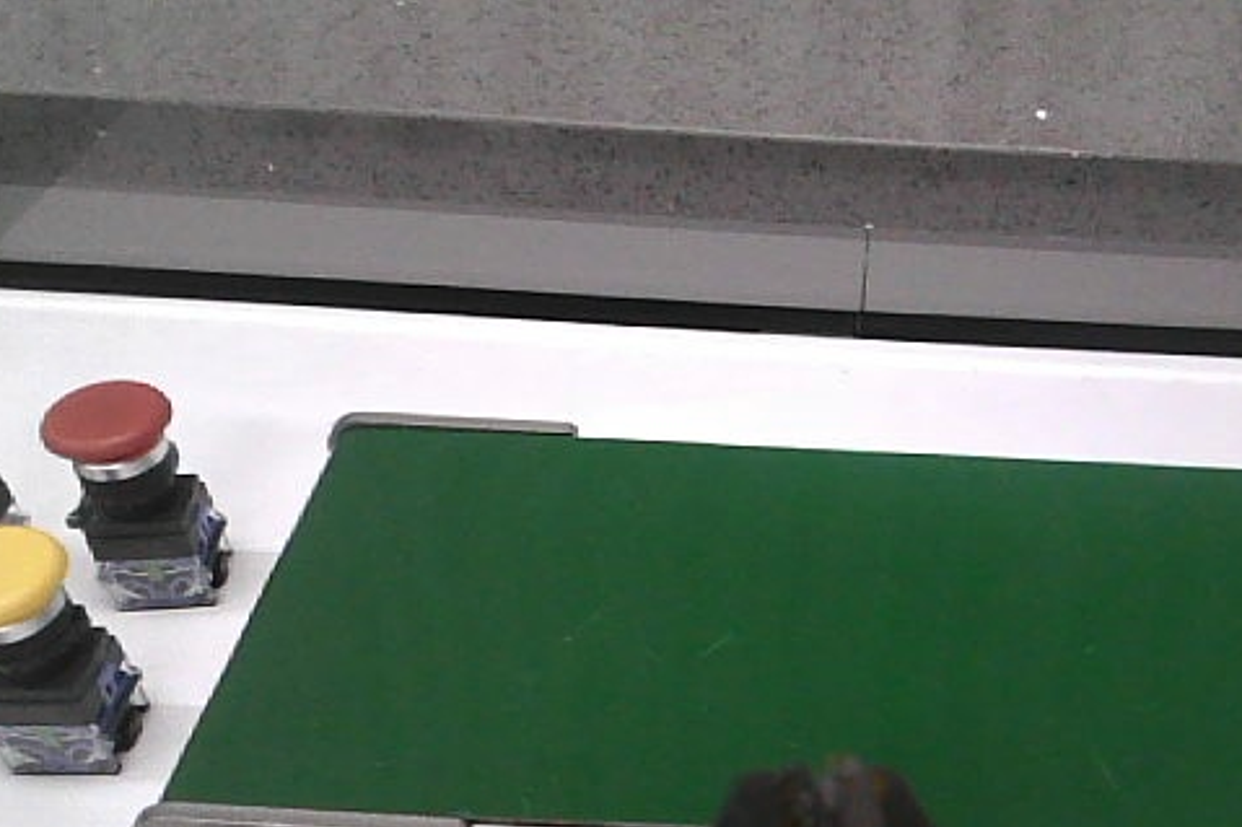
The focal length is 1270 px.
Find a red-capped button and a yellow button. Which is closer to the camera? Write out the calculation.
Red-capped button: at (105, 423), depth ~ 39.8 cm
Yellow button: at (24, 561), depth ~ 35.1 cm
Comparison: 35.1 < 39.8
Answer: yellow button
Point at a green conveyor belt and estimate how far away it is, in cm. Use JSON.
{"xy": [509, 626], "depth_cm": 34.1}
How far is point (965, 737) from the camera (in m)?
0.321
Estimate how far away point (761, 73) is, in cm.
53.3
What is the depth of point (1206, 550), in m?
0.375
